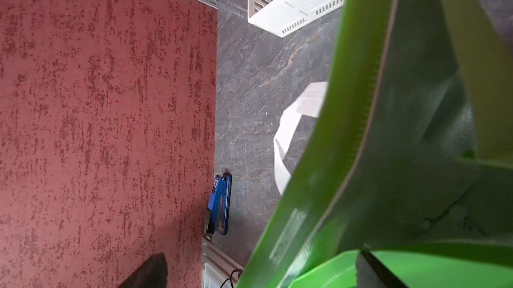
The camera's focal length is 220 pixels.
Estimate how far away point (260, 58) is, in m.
0.521
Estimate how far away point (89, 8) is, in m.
0.539
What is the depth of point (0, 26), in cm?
44.8
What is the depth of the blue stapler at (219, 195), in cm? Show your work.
Actual span ≈ 13.3 cm
Opposite edges: (216, 227), (221, 175)
Span in pixels = √((221 - 216)² + (227 - 175)²) = 52 px
Depth = focal length × actual span / span in pixels = 220 × 13.3 / 52 = 56.3 cm
